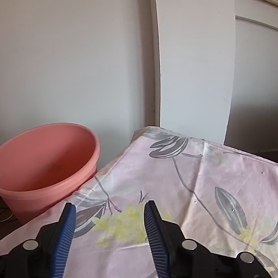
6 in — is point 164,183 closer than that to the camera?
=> No.
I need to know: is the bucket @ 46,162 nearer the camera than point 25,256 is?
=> No.
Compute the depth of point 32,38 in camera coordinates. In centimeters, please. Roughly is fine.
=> 58 cm.
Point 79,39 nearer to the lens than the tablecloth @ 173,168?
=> No.
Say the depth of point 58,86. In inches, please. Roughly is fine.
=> 27 in.
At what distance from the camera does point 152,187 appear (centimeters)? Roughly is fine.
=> 31 cm.
